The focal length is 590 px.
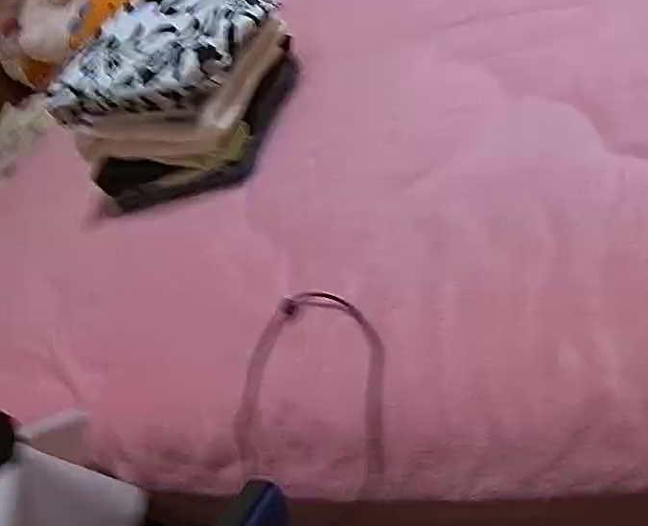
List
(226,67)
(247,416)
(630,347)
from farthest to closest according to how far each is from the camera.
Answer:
(226,67) → (247,416) → (630,347)

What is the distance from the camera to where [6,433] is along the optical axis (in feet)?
1.555

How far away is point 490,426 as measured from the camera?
1.424 feet

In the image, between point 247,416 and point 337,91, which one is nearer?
point 247,416

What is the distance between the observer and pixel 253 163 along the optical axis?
78.8cm

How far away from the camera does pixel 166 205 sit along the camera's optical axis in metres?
0.834

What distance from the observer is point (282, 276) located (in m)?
0.616

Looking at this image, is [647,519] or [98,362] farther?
[98,362]

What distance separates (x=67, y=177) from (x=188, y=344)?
676mm

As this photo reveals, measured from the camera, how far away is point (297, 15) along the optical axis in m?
1.087

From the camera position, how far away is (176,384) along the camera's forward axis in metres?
0.599

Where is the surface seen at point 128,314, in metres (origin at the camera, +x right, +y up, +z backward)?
(-0.251, -0.059, -0.717)

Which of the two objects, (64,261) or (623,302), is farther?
(64,261)

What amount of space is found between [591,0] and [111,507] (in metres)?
0.862

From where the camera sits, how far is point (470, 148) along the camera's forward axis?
603 millimetres

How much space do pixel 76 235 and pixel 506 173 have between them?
715mm

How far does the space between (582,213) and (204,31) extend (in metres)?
0.567

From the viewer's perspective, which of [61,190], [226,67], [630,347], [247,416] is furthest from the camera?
[61,190]

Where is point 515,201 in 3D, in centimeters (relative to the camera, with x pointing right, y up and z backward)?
(17.5, 5.9, -52.5)

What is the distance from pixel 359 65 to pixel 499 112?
287 millimetres

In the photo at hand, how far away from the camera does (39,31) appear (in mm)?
1489

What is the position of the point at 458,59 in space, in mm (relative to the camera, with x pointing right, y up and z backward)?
(165, 272, -736)

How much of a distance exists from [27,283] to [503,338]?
0.832m
